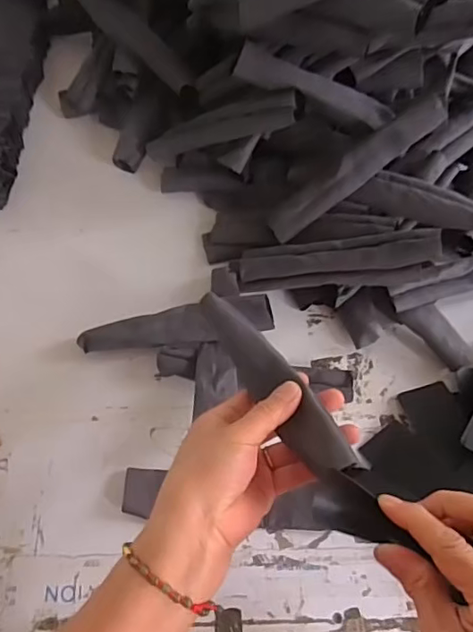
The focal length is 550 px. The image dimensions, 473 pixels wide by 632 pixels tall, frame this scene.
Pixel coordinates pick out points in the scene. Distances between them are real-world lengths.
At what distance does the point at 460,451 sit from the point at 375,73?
0.377 meters

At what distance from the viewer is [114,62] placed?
0.635 metres

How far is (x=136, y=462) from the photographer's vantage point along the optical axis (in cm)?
47.5

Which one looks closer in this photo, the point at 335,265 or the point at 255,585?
the point at 255,585

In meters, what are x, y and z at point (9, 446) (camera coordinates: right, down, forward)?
(-0.209, 0.120, 0.488)

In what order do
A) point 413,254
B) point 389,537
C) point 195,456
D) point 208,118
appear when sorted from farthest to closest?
point 208,118 > point 413,254 > point 195,456 > point 389,537

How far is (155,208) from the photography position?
24.96 inches

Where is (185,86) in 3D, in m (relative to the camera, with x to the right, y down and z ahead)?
(-0.053, -0.231, 0.590)

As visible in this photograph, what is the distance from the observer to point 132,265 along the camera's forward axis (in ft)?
1.972

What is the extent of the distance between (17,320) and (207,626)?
347mm

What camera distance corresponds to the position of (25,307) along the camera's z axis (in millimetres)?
568

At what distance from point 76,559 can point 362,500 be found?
0.845 ft

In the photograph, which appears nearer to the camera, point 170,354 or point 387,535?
point 387,535

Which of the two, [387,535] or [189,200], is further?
[189,200]

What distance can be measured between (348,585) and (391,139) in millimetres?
397

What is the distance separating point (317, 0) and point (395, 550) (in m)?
0.432

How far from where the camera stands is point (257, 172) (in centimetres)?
60.7

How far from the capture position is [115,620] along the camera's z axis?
11.47 inches

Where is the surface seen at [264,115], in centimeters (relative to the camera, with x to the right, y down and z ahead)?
(2.6, -18.8, 54.9)

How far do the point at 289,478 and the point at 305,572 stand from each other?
0.400 feet

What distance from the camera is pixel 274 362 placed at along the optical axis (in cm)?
40.2

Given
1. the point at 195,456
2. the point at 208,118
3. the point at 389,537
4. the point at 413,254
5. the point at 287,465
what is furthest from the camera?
the point at 208,118

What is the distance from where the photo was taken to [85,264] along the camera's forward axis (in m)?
0.603
